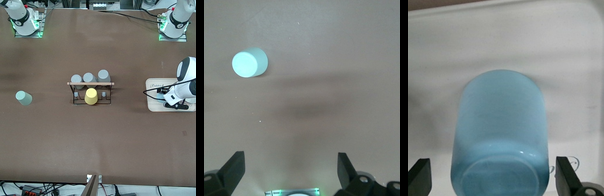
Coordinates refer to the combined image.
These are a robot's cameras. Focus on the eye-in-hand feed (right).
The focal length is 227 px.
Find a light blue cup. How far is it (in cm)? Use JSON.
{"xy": [499, 141], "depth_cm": 11.9}
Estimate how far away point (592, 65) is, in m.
0.19
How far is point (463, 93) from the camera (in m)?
0.19
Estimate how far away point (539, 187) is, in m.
0.12
